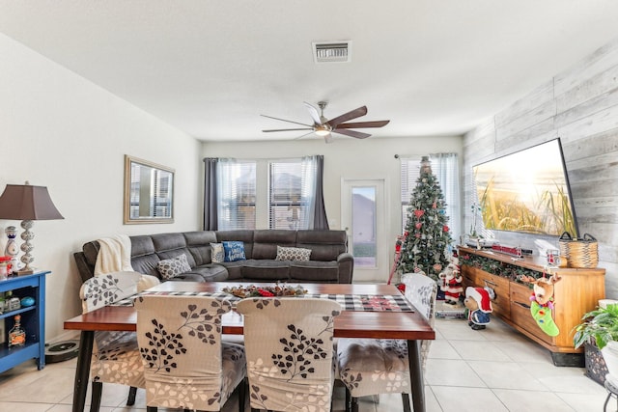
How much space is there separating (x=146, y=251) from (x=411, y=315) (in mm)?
3442

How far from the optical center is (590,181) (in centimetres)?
287

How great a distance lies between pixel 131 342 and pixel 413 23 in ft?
9.75

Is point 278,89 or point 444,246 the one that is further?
point 444,246

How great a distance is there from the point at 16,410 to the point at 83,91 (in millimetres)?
2936

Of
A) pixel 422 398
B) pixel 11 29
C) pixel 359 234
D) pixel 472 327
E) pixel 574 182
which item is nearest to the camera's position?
pixel 422 398

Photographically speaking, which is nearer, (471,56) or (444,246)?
(471,56)

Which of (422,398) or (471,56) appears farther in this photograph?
(471,56)

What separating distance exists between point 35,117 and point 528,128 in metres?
5.19

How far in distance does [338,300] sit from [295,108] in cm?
290

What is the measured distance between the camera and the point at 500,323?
150 inches

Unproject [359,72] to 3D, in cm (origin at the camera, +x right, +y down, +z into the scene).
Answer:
(52, -136, 324)

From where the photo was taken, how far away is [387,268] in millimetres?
5934

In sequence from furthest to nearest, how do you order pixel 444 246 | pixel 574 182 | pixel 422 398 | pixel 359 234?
pixel 359 234 > pixel 444 246 > pixel 574 182 > pixel 422 398

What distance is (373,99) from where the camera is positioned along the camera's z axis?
400 centimetres

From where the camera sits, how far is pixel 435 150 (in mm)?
5910

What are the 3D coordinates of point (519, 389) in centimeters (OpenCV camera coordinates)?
(156, 136, 236)

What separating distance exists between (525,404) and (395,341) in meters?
1.05

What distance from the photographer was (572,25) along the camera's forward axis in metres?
2.45

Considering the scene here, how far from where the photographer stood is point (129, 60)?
2986mm

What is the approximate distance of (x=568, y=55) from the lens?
2.90m

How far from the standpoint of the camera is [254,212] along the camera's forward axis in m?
6.23

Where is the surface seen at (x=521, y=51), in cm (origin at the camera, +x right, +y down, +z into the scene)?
(190, -138, 284)
